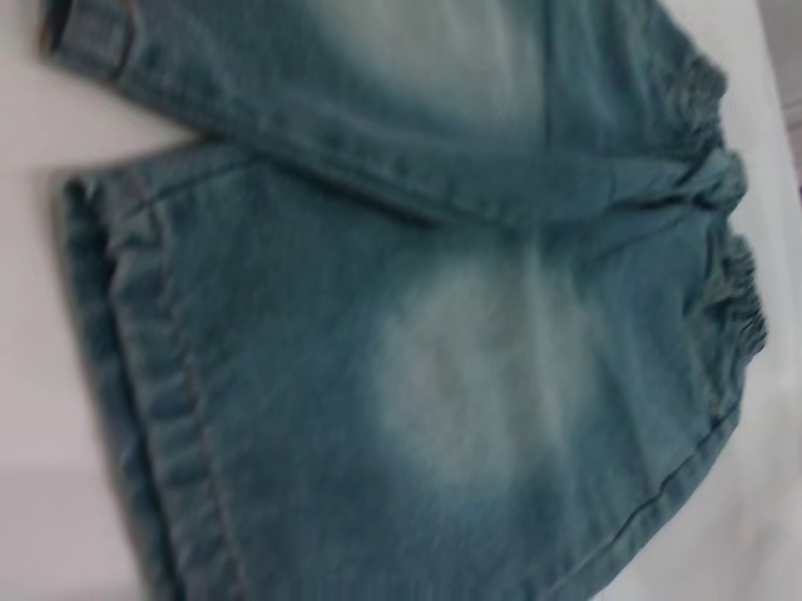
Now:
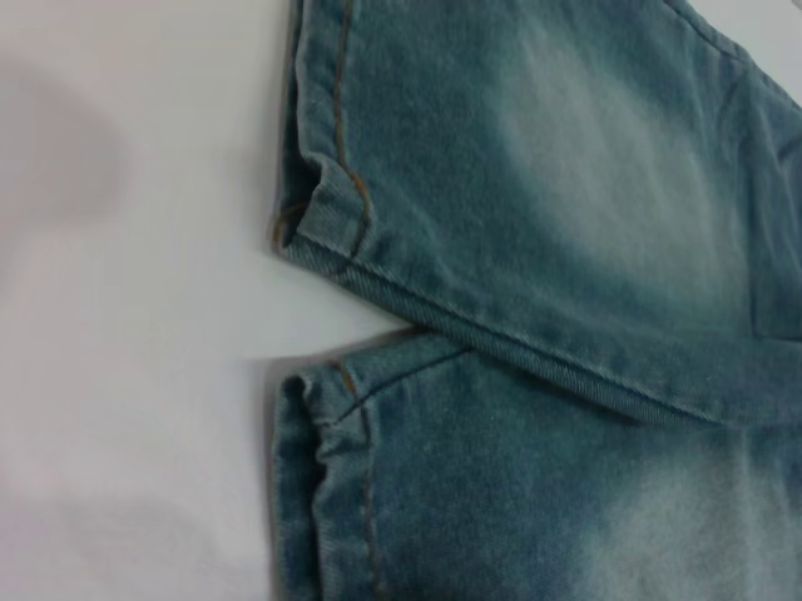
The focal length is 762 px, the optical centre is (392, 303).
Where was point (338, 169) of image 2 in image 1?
out of view
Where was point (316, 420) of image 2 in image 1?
[102, 218]
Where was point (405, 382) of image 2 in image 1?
[196, 187]
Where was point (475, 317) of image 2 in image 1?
[257, 124]
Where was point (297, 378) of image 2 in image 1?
[78, 181]
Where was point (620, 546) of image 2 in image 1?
[417, 329]
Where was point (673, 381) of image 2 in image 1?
[455, 183]
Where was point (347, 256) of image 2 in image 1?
[117, 62]
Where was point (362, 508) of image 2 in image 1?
[162, 296]
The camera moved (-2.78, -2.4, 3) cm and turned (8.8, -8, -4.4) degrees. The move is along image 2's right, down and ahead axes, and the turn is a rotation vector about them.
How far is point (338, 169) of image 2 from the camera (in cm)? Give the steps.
Match in image 1: out of view, so can't triangulate
Depth by eye: about 19.0 cm
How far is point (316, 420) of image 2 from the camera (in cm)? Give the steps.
Match in image 1: (102, 218)
Lens distortion: small
With the camera's turn undone = (102, 218) rotated by (-8.8, 8, 4.4) degrees = (223, 320)
Shift in y = 320 - 420 = -100 px
Pixels from centre = 320 - 303 = 17 px
Depth = (focal length * move down - pixels from centre * move ahead) / shift = (762 * (-2.4) - 17 * 3) / (-100) = (-1828.8 - 51) / (-100) = -1879.8 / (-100) = 18.8 cm
